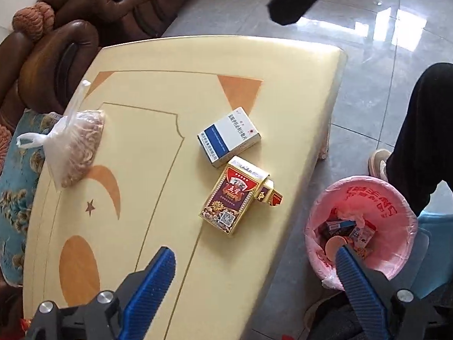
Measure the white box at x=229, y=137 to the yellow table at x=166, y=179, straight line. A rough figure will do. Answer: 137mm.
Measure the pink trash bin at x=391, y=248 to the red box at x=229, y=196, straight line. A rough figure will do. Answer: 448mm.
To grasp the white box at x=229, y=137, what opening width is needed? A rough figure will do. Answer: 86mm.
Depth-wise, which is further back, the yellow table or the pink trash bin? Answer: The pink trash bin.
